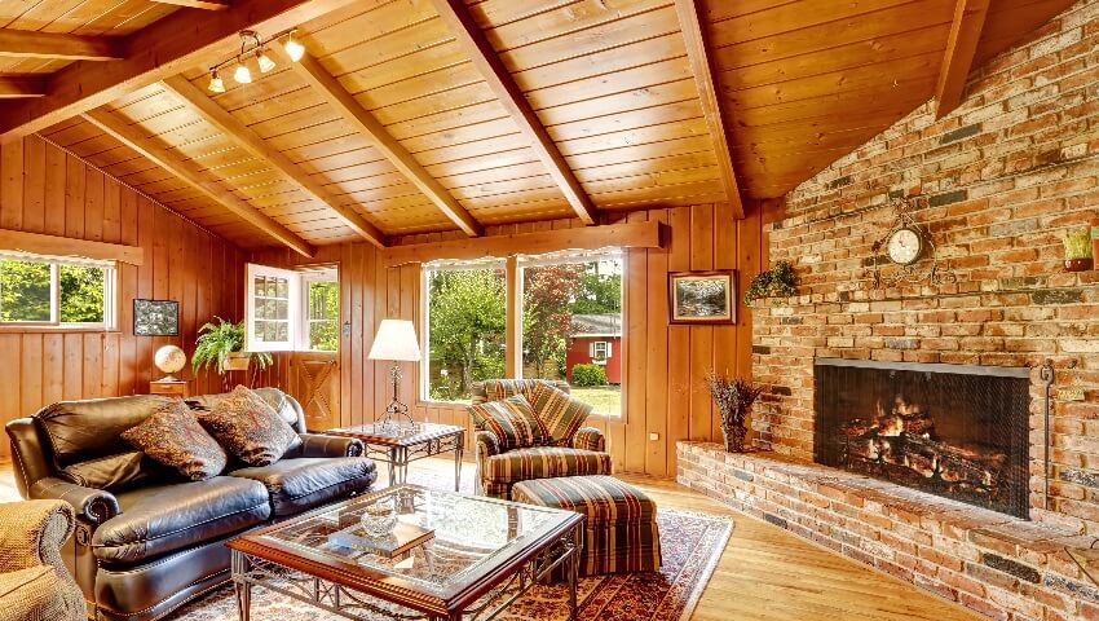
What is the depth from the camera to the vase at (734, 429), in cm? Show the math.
Edge pixels: (734, 411), (733, 453)
Physical span across the view ≈ 29.3 cm
Span in pixels = √((734 − 733)² + (453 − 411)²) = 42 px
Focal length ≈ 590 px
Distance from the camera = focal length × physical span ÷ span in pixels = 590 × 29.3 ÷ 42 = 411.6 cm
